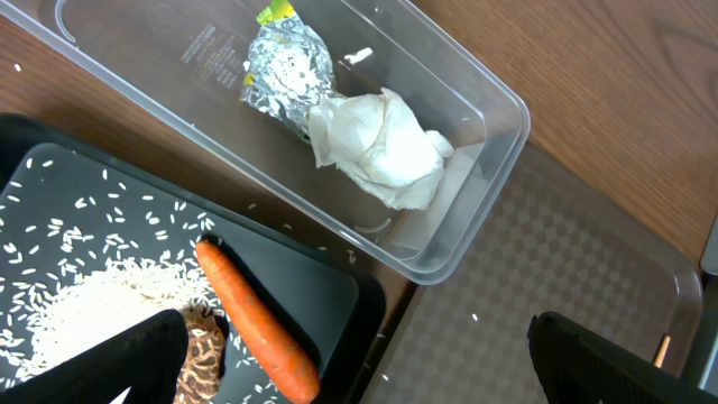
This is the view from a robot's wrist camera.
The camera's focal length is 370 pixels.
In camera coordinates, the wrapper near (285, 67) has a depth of 246 millimeters.
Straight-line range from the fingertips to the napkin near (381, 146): 188 millimeters.
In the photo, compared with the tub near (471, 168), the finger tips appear lower.
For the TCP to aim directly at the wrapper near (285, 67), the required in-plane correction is 51 millimeters to the left and 45 millimeters up.
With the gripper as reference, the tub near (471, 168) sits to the right.
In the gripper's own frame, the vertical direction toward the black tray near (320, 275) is down.
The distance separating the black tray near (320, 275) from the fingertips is 195 millimeters.
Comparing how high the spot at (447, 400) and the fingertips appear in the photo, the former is lower.
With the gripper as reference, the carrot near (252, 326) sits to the left.
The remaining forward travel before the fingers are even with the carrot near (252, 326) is 119 millimeters.
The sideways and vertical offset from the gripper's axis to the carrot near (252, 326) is 75 millimeters to the left and 117 millimeters down.
